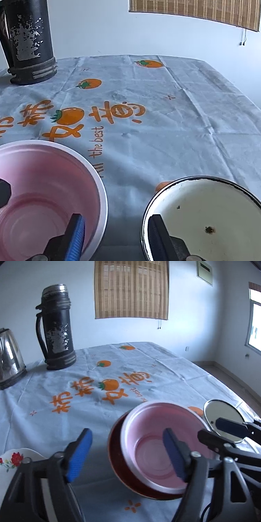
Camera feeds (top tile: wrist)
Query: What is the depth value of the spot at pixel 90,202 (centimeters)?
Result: 13.8 centimeters
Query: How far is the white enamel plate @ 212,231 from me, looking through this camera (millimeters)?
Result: 171 millimeters
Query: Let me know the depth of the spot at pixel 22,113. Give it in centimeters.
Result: 35.2 centimeters
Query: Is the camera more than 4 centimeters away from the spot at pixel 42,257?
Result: yes
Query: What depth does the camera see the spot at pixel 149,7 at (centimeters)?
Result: 152.5 centimeters
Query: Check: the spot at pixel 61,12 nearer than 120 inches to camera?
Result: yes
